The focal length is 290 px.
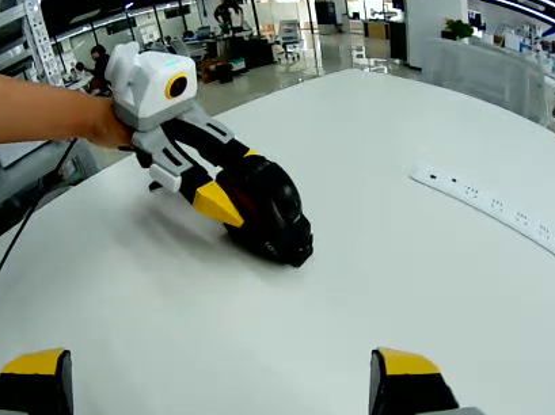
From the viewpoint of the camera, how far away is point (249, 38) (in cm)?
462.2

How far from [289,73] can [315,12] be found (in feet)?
8.902

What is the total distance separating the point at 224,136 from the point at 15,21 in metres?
0.910

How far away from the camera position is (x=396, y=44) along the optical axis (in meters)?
4.450

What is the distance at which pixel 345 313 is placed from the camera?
0.216 metres

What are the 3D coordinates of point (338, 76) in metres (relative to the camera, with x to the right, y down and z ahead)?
(0.208, -0.411, 0.832)

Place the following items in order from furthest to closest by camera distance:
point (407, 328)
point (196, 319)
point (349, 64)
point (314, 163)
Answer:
point (349, 64)
point (314, 163)
point (196, 319)
point (407, 328)

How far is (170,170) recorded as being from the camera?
238mm

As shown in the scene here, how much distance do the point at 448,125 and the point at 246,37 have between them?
17.017ft

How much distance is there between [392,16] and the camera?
14.583 ft

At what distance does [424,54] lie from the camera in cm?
88.1

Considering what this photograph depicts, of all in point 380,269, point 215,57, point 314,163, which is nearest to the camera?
point 380,269

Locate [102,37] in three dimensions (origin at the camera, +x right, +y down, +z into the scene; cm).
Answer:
(-343.8, -369.2, 439.3)

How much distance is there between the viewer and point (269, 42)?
15.336ft

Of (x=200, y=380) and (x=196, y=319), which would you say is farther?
(x=196, y=319)

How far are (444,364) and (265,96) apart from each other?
685mm

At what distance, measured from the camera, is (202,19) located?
5110 millimetres

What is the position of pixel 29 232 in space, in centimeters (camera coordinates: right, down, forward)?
(-40.4, 3.9, 33.9)

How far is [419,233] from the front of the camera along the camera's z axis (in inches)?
10.93

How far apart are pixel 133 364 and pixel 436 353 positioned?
0.240 metres

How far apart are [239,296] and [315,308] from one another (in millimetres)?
66

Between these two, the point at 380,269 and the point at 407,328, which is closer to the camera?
the point at 407,328

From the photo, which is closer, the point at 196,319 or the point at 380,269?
the point at 196,319
